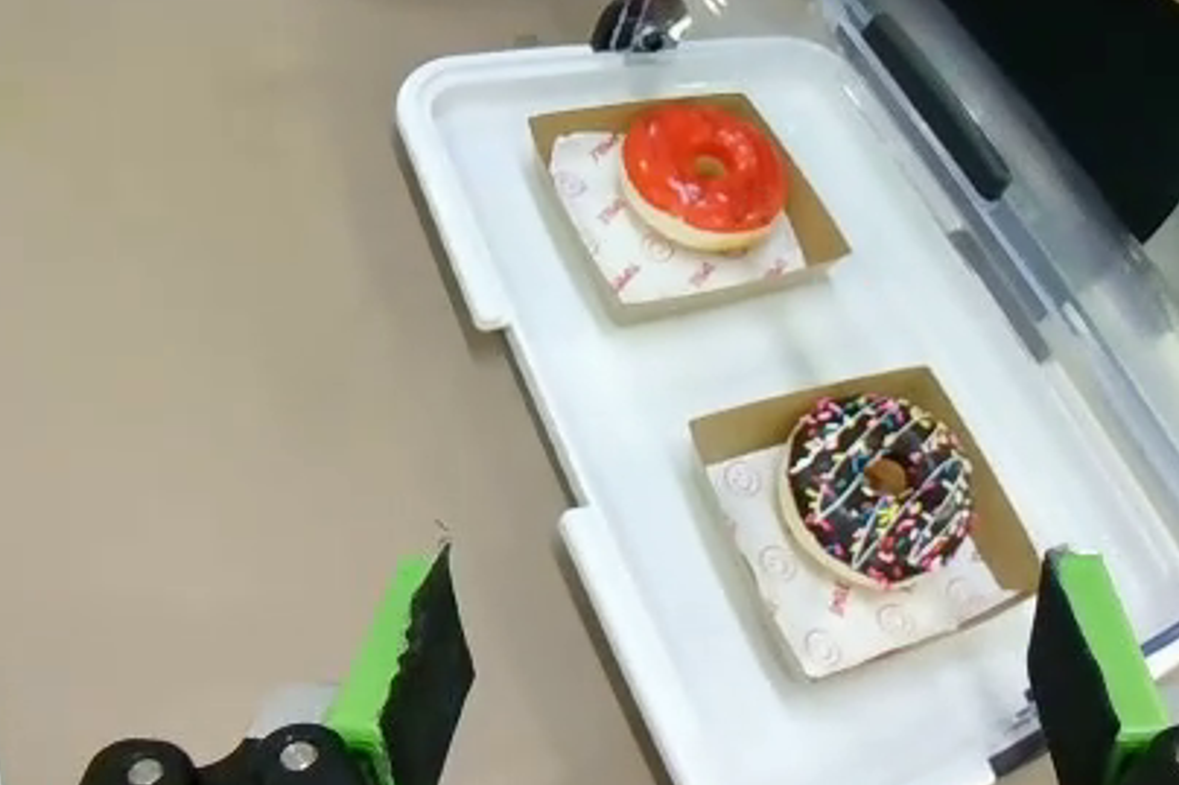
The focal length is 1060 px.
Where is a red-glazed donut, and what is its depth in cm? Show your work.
Position in the image: (701, 173)
Endpoints: (623, 176), (786, 176)
Size in the image = 786 - 623 = 163 px
Actual size: about 9.1 cm
Depth = focal length * actual size / size in the image = 1060 * 9.1 / 163 = 59.2 cm
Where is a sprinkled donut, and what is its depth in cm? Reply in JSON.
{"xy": [882, 509], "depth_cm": 46.3}
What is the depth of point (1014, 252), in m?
0.38
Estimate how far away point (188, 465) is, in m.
0.41
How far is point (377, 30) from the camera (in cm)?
60.8
